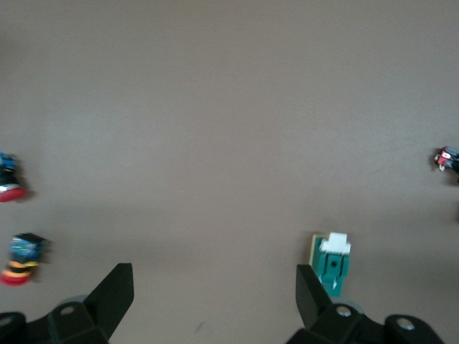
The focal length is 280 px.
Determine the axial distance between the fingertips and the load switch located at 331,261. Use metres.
0.214m.

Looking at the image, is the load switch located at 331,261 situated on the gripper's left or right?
Right, judging by the image.

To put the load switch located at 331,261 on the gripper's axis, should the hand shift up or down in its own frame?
Shift down.

